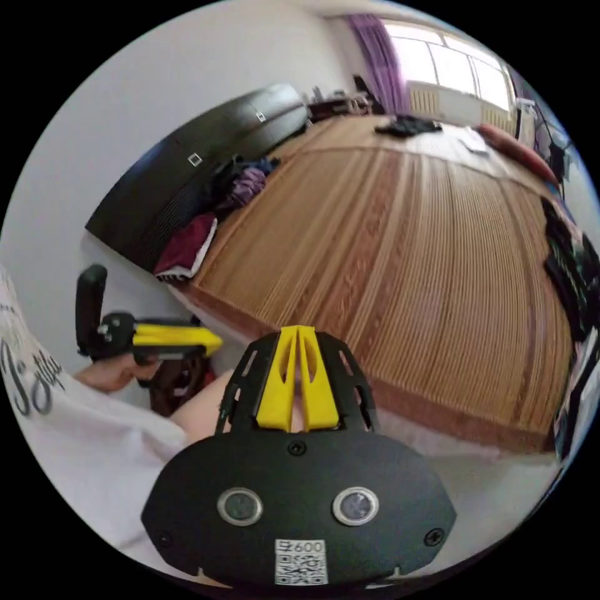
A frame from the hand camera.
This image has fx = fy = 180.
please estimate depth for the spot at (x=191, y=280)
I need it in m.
approximately 0.657 metres
